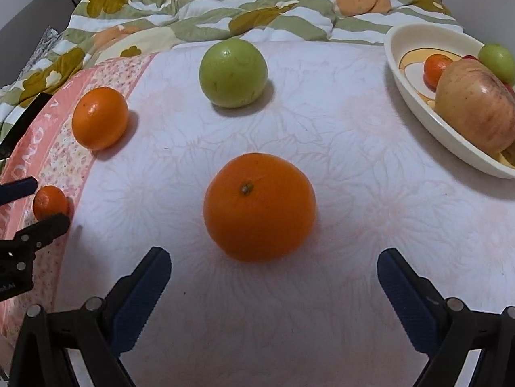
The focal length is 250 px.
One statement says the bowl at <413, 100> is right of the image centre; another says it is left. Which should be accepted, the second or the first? The first
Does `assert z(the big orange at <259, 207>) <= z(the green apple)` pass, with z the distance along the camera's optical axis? Yes
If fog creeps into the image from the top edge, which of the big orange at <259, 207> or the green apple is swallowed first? The green apple
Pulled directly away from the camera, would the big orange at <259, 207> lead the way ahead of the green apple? No
